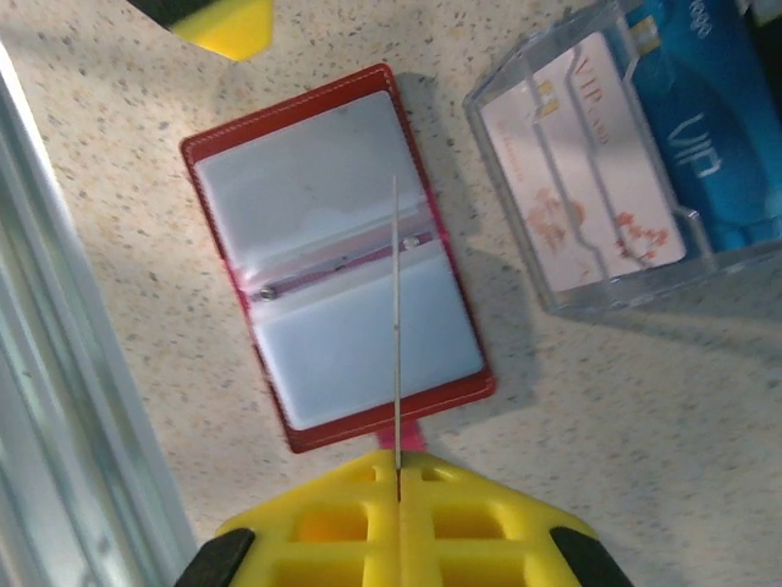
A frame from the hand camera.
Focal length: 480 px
Not the length, the width: how wide is the card holder @ (330, 256), in centimetres? Answer: Approx. 10.2cm
The card holder @ (330, 256), length end to end, in centimetres? Answer: Approx. 15.2cm
how far apart the card holder @ (330, 256) and the pinkish-white credit card @ (587, 184)
Report lengths in centimetres. Answer: Approx. 11.1cm
Estimate how far from the lens the card holder @ (330, 256) is. Report lengths in centimetres. Answer: Approx. 21.6cm
